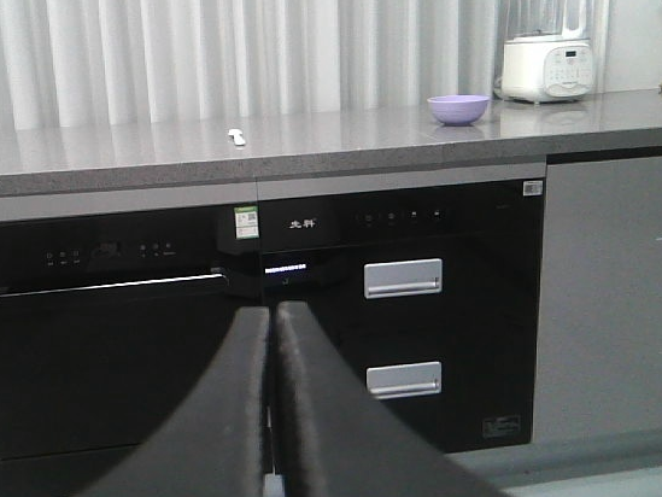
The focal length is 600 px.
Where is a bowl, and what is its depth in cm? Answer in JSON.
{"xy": [458, 109], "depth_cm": 134.2}
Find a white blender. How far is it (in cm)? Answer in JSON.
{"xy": [548, 33], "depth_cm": 157.7}
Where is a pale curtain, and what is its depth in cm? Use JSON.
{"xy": [198, 21], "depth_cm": 164.5}
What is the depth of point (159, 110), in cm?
171.9
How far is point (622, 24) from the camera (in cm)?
172.7
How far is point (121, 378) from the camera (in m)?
1.202
